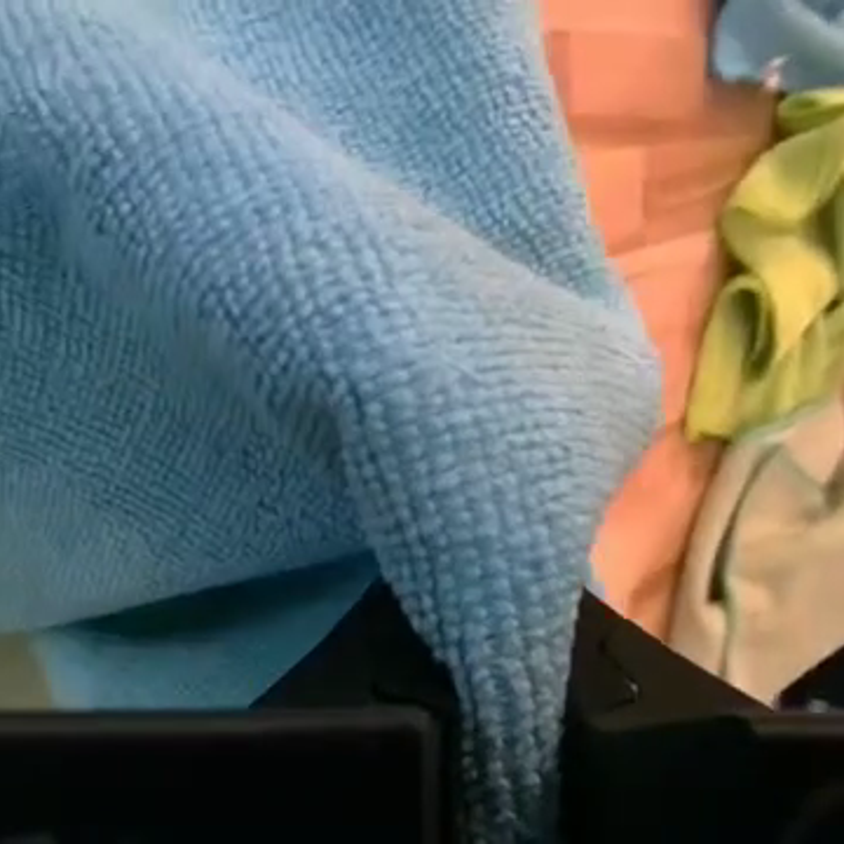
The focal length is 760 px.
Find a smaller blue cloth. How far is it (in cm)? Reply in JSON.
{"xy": [828, 38], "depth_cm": 40.6}
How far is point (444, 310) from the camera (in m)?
0.077
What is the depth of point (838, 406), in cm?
47.0
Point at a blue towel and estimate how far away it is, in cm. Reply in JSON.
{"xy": [73, 383], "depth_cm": 10.4}
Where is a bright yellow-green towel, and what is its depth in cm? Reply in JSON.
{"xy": [807, 214], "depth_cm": 42.4}
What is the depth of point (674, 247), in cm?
34.4
